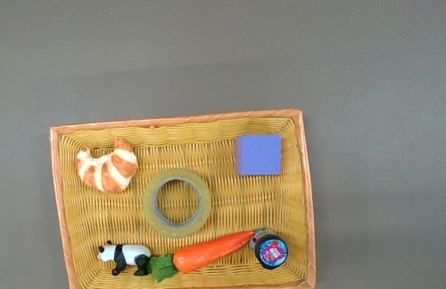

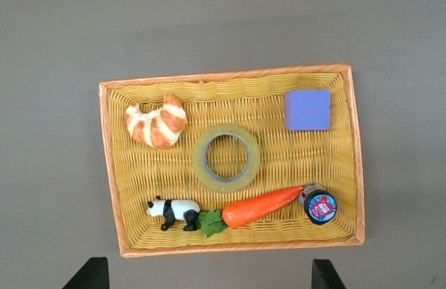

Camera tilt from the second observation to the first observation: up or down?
Up.

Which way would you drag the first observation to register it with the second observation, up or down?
Up.

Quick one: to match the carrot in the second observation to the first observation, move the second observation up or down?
Down.

